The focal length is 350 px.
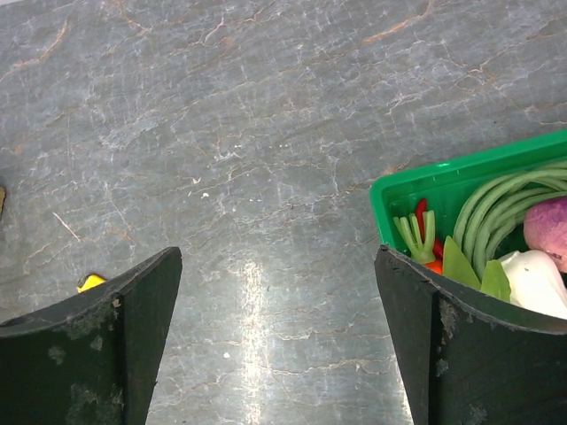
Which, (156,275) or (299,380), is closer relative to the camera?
(156,275)

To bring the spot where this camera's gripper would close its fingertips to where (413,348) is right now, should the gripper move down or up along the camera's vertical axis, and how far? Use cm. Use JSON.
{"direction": "down", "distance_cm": 2.5}

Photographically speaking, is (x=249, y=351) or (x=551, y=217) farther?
(x=249, y=351)

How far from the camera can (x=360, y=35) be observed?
1.386 ft

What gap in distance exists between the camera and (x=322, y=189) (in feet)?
1.359

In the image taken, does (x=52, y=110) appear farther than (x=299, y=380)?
Yes

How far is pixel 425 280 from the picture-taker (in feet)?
0.337

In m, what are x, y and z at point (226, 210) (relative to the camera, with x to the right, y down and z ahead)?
(-0.071, -0.003, 0.444)

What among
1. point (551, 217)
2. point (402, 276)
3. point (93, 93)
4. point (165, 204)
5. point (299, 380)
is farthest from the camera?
point (93, 93)

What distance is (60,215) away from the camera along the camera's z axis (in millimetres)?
515

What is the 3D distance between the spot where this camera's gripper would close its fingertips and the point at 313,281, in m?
0.266

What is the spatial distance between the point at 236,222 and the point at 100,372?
14.03 inches

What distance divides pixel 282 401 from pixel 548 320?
387 mm

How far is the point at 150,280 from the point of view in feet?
0.379

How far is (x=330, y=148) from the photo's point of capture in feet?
1.369

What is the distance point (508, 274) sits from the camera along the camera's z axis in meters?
0.295

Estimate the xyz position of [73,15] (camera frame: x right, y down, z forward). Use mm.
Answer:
(-335, -318, 551)

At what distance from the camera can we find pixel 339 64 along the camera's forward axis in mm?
425

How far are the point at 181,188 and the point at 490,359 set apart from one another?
0.439m

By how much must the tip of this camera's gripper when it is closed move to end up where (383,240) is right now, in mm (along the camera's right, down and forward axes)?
(100, 8, 184)

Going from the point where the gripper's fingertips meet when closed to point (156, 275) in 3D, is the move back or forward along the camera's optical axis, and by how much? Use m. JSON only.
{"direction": "back", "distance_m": 0.028}

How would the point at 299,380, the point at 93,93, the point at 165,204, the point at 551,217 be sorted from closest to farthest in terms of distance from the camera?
1. the point at 551,217
2. the point at 299,380
3. the point at 165,204
4. the point at 93,93

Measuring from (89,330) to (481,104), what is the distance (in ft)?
1.392

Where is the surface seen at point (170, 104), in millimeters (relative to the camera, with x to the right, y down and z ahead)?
(-156, -152, 484)

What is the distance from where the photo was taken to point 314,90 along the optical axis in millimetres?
430

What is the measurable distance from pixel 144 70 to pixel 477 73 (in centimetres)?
43.9

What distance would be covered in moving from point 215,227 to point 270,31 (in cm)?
26.9
